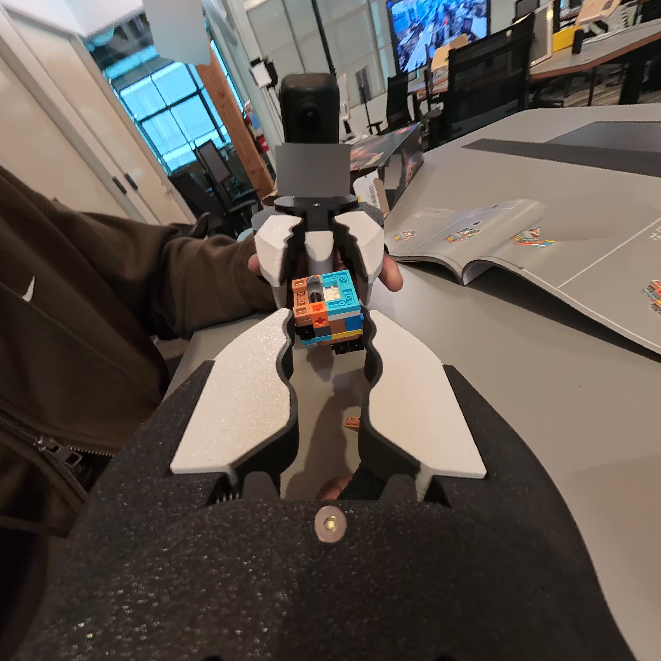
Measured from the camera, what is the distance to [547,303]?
0.710ft

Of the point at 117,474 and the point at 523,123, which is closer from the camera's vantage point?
the point at 117,474

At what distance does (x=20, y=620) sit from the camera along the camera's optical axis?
18.2cm

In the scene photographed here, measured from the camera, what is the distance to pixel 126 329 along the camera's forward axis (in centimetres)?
32.6

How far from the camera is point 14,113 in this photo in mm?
2012

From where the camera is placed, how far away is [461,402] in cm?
8.0

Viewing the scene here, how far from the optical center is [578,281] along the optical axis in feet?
0.634

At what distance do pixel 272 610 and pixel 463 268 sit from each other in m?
0.277

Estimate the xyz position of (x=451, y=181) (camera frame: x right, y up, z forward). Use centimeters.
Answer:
(20.9, 25.7, 47.9)

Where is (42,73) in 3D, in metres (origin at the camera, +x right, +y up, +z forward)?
(-2.347, 2.094, 2.263)

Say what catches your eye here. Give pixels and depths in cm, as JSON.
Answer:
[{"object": "multicoloured lego block", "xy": [327, 314], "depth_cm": 13.1}, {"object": "grey table", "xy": [501, 393], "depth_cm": 17.6}]

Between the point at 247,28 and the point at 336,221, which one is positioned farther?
the point at 247,28

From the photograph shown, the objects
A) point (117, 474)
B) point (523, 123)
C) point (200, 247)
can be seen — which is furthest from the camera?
point (523, 123)

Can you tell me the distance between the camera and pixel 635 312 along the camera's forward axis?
6.83 inches

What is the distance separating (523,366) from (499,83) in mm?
2358

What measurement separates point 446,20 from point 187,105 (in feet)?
14.736

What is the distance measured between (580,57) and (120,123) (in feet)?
13.925

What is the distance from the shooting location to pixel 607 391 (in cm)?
15.6
